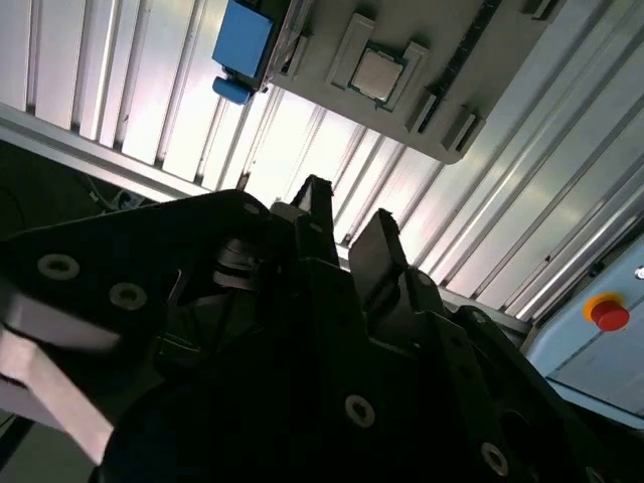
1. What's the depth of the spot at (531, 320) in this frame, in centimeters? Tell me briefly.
The spot at (531, 320) sits 46.0 cm from the camera.
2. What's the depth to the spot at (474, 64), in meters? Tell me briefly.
The z-distance from the camera to the spot at (474, 64) is 0.315 m.
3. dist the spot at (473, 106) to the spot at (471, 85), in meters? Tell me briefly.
The 3D distance between the spot at (473, 106) and the spot at (471, 85) comes to 0.018 m.
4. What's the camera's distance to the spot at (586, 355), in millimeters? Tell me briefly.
Seen from the camera, the spot at (586, 355) lies at a depth of 434 mm.
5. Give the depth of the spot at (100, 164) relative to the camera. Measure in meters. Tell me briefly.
The spot at (100, 164) is at a depth of 0.387 m.
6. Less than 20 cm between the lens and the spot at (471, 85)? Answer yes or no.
No
